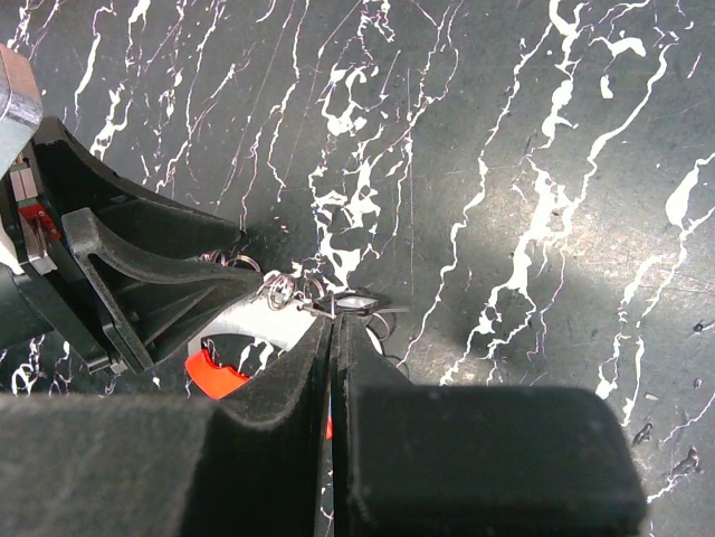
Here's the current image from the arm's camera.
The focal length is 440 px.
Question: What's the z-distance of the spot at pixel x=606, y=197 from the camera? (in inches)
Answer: 8

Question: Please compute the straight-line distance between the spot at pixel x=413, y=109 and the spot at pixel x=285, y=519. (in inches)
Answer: 9

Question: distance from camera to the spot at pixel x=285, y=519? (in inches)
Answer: 3

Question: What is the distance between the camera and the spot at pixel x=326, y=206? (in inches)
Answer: 11

